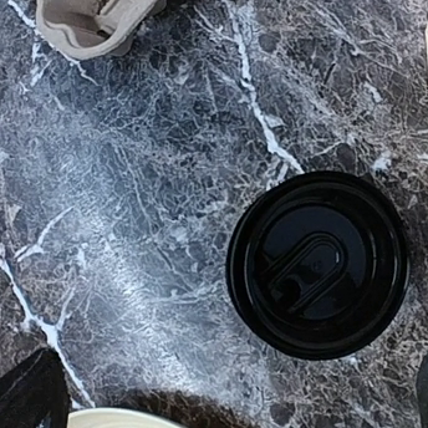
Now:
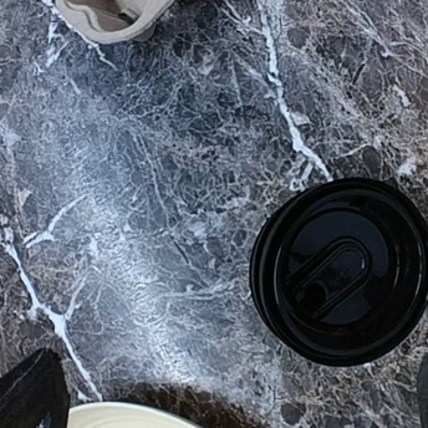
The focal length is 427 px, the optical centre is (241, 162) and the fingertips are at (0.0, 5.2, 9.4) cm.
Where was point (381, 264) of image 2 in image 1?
[357, 257]
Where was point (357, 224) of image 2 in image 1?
[329, 218]
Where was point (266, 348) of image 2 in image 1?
[252, 349]
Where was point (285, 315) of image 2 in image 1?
[260, 312]
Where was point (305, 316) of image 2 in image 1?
[281, 312]
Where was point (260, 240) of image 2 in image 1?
[232, 239]
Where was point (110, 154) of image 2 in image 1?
[93, 167]
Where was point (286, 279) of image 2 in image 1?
[260, 275]
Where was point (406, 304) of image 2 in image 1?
[383, 295]
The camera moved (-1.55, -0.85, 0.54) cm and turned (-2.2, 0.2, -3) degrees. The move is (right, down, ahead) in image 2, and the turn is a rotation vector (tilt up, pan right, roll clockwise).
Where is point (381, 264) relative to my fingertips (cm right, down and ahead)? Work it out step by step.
In image 1: (357, 257)
Lens distortion: too large to triangulate
Depth: about 19.9 cm
Right of the camera: about 6.9 cm
Down from the camera: about 5.0 cm
From the fingertips = (right, down, depth) - fingertips = (6.9, 5.0, 19.9) - (0.0, 5.2, 9.4) = (6.9, -0.2, 10.5) cm
Between the fingers? no
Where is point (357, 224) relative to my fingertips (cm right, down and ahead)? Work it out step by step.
In image 1: (329, 218)
Lens distortion: too large to triangulate
Depth: about 19.7 cm
Right of the camera: about 5.5 cm
Down from the camera: about 2.9 cm
From the fingertips = (right, down, depth) - fingertips = (5.5, 2.9, 19.7) - (0.0, 5.2, 9.4) = (5.5, -2.3, 10.3) cm
Between the fingers? no
